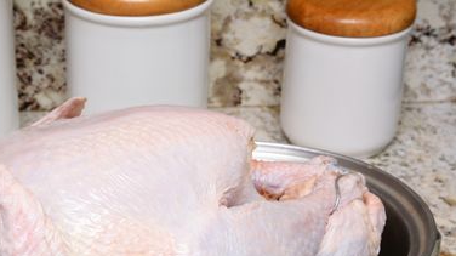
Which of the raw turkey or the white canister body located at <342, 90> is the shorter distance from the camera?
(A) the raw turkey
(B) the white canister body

A

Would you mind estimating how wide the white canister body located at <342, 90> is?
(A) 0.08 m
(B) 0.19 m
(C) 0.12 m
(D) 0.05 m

C

